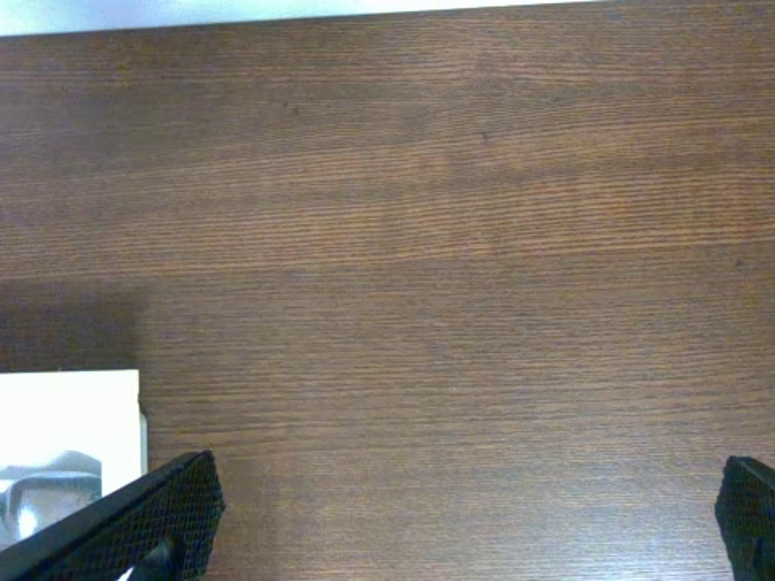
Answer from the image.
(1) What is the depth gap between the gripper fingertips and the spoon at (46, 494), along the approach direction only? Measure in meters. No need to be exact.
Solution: 0.14 m.
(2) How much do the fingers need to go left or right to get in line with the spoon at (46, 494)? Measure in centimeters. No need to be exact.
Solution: 23 cm left.
